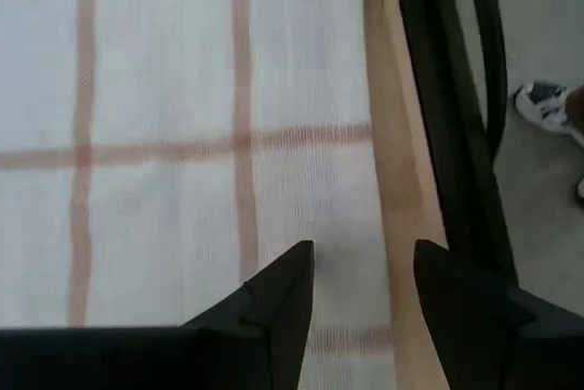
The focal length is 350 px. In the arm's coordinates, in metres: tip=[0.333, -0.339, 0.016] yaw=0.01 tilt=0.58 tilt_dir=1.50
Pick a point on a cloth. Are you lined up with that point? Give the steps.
Cloth: at (180, 151)
Spot straight below the gripper: (364, 261)
Offset right in the picture ≈ -0.067 m
Offset up in the picture ≈ 0.040 m
Picture right, in the arm's axes = (cos(yaw), sin(yaw)) = (cos(0.01), sin(0.01)) = (1.000, 0.010)
Picture up, in the arm's axes = (-sin(yaw), cos(yaw)) = (-0.010, 1.000)
Move = offset right × picture right + offset up × picture up = -0.067 × (1.000, 0.010) + 0.040 × (-0.010, 1.000) = (-0.067, 0.039) m
Target = tip + move = (0.333, -0.339) + (-0.067, 0.039) = (0.266, -0.300) m
Distance to move = √((-0.067)² + 0.039²) = 0.078 m
Lined up (within 0.02 m)? 0.078 ≥ 0.02, so no
